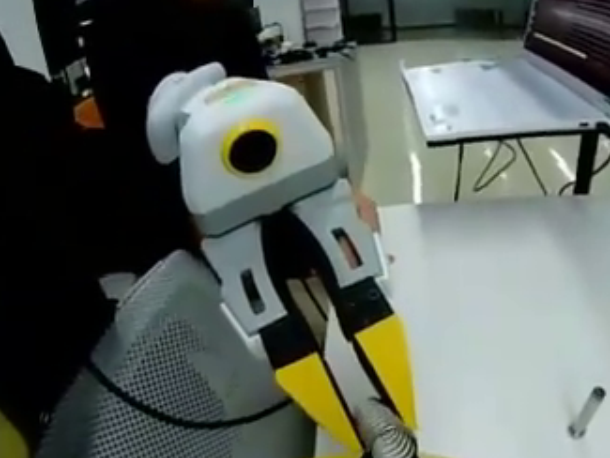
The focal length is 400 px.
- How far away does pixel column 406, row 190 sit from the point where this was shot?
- I'd say 88.2 inches.
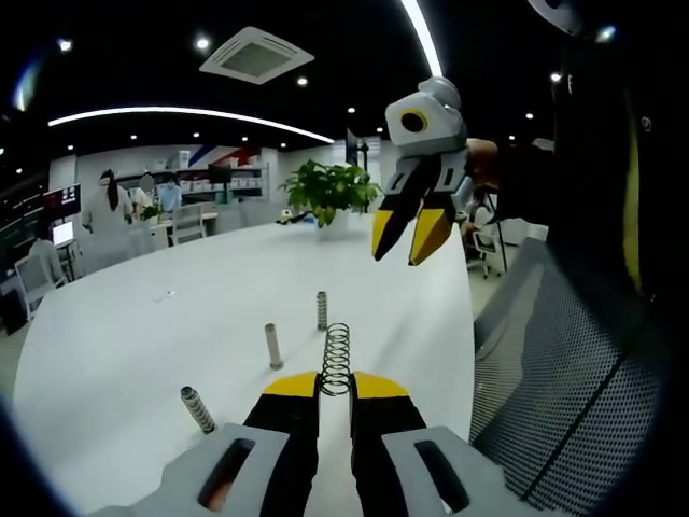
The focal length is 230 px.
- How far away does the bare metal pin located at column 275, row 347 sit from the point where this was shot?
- I'd say 9.3 inches.
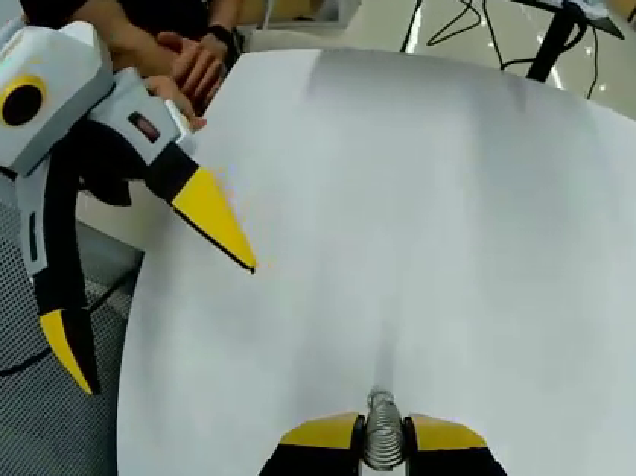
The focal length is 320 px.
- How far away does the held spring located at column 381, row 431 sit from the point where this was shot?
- I'd say 3.8 inches.
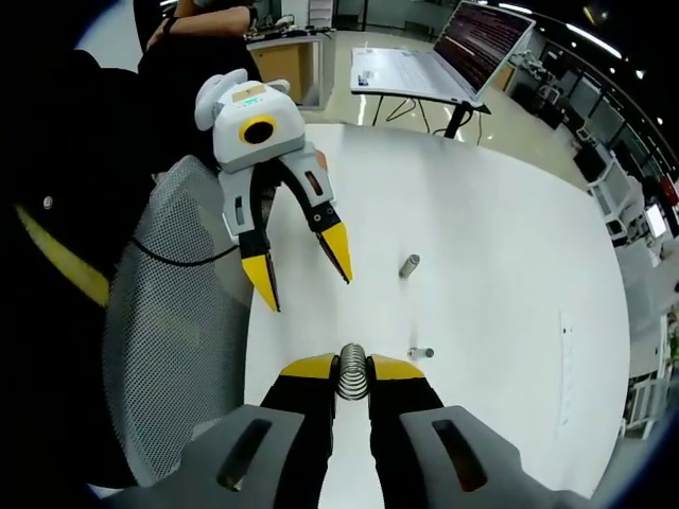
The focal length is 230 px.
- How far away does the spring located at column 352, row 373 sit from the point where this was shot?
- I'd say 4.2 inches.
